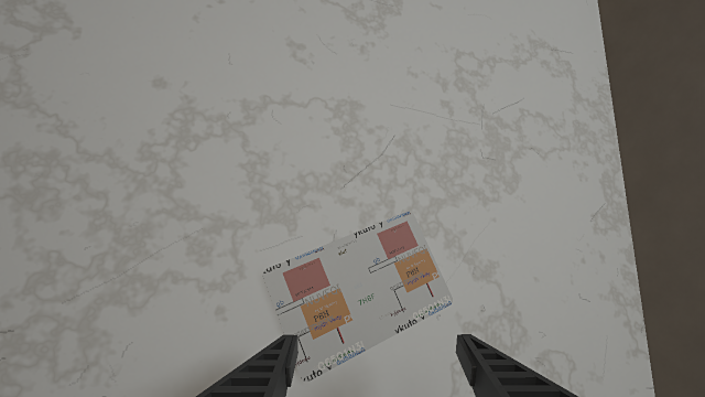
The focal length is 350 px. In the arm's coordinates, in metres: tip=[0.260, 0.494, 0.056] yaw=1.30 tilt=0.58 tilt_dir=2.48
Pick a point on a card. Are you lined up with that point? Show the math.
Card: pixel (356, 292)
Spot straight below the gripper: (355, 335)
Offset right in the picture ~ 0.001 m
Offset up in the picture ~ 0.020 m
Picture right, in the arm's axes = (cos(yaw), sin(yaw)) = (cos(1.30), sin(1.30)) = (0.267, 0.964)
Picture up, in the arm's axes = (-sin(yaw), cos(yaw)) = (-0.964, 0.267)
Move = offset right * picture right + offset up * picture up = 0.001 * (0.267, 0.964) + 0.020 * (-0.964, 0.267) = (-0.019, 0.006) m
Target = tip + move = (0.260, 0.494) + (-0.019, 0.006) = (0.241, 0.500) m
Distance to move = sqrt((-0.019)**2 + 0.006**2) = 0.01992 m
Lined up (within 0.02 m)? 0.01992 < 0.02, so yes
